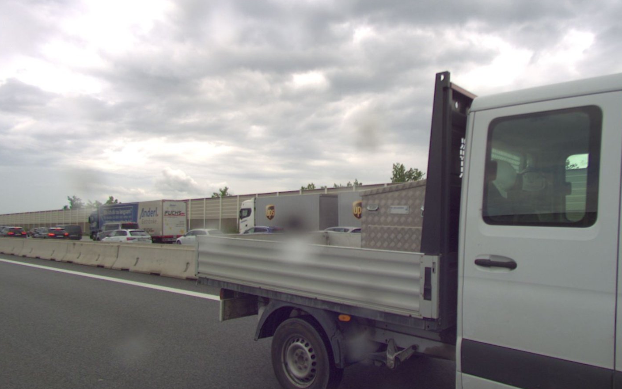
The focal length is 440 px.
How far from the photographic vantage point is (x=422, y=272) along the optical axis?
2839mm

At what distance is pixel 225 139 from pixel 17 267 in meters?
16.8

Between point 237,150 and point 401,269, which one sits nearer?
point 401,269

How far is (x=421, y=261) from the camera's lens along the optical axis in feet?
9.39

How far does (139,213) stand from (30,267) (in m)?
26.3

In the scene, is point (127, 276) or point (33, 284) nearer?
point (33, 284)

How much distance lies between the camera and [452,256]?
2724 millimetres

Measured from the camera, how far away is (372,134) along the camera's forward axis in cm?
313

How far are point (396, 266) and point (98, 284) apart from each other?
1089cm

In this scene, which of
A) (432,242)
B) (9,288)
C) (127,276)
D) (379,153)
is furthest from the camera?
(127,276)

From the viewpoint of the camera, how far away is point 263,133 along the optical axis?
4.25 metres

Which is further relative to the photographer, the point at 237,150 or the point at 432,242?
the point at 237,150

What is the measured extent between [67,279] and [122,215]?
114 feet

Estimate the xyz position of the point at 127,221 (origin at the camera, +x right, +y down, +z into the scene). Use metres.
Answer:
(-18.28, 2.67, 44.81)

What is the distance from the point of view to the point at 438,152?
449 centimetres

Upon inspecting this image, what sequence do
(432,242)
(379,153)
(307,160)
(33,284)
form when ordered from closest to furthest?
(432,242) < (379,153) < (307,160) < (33,284)

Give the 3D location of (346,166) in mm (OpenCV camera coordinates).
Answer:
(277, -211, 3448)

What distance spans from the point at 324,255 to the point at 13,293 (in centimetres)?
984

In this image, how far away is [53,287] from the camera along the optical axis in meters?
11.3

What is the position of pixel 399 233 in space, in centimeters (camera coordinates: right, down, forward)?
(58, 25, 286)

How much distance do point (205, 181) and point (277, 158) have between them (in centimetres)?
93

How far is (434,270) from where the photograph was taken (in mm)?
2801

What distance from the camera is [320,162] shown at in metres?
3.72
